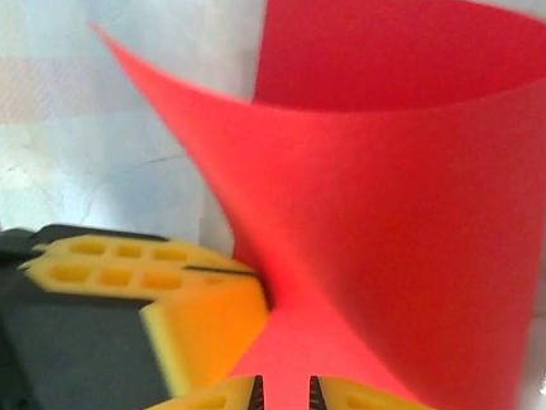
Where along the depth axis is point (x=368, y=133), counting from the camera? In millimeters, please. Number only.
107
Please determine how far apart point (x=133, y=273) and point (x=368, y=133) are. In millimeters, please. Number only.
73
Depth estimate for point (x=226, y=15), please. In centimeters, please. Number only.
13.7
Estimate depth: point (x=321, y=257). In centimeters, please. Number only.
12.7
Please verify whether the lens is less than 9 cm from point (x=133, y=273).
Nope
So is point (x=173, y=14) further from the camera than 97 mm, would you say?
Yep
